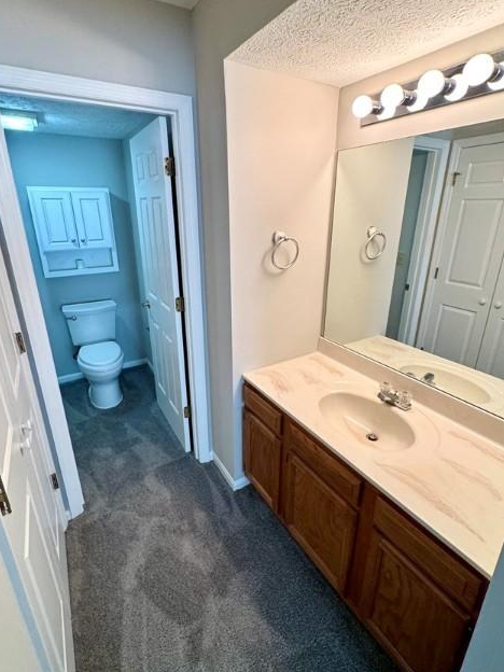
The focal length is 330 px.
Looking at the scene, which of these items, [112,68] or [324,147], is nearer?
[112,68]

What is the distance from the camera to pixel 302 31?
1.12 m

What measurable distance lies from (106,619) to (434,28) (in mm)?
2588

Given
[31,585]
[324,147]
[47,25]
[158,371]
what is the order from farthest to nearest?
[158,371]
[324,147]
[47,25]
[31,585]

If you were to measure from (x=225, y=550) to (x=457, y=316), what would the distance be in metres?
1.56

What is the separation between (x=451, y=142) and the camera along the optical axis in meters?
1.29

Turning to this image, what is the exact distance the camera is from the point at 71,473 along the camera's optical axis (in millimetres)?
1822

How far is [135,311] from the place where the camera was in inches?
134

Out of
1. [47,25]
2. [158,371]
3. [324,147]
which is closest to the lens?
[47,25]

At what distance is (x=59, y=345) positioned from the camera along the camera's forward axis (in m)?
3.07

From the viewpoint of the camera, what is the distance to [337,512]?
135 centimetres

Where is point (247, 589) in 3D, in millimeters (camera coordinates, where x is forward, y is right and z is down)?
(1551, -25, 1137)

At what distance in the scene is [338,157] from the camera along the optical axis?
1.72m

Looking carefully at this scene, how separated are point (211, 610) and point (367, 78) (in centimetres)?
248

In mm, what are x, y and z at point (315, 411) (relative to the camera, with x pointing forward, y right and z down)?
(1494, 277, 331)

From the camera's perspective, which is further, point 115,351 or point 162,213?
point 115,351

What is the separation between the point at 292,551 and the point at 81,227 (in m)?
2.77

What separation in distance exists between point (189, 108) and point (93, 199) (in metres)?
1.55

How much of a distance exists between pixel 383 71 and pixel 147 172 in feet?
4.51

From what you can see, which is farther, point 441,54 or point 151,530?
point 151,530

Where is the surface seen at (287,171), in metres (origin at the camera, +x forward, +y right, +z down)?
(1.60, 0.17, -0.81)

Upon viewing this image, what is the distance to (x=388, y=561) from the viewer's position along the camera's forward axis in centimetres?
116

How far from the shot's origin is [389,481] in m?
1.12
